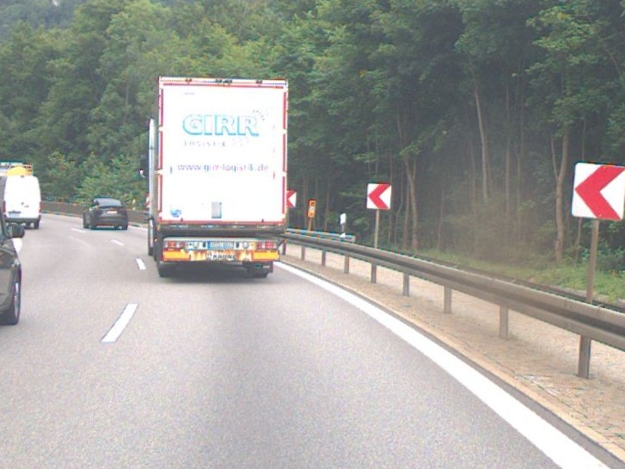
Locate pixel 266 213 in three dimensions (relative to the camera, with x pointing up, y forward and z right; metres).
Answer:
(0.39, 27.02, -0.89)

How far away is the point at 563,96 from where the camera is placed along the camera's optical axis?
1989 inches

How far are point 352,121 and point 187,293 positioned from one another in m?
46.6

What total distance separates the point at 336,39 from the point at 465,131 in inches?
421

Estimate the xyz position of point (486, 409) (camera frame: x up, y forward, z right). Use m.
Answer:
(-1.33, 11.08, 1.39)

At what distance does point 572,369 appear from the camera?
47.0 feet

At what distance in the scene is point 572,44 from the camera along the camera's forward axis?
141ft

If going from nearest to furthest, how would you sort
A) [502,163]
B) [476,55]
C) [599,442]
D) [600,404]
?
[599,442], [600,404], [476,55], [502,163]

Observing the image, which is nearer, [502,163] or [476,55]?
[476,55]

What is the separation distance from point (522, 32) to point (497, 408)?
39.5 m

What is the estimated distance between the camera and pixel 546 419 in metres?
10.5

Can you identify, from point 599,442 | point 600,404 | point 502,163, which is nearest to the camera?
point 599,442

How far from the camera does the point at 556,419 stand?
10.4 metres

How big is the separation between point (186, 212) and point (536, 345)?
35.3 feet

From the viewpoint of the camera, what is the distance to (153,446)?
9.21 m

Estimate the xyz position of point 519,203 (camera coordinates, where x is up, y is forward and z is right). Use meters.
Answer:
(1.13, 53.76, 8.07)

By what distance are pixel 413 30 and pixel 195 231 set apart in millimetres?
33456

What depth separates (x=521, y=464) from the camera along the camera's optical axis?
8.70m

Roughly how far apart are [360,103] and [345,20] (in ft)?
25.1

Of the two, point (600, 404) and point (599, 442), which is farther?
point (600, 404)

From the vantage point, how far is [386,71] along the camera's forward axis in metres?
60.7

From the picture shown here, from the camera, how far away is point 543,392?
39.8ft
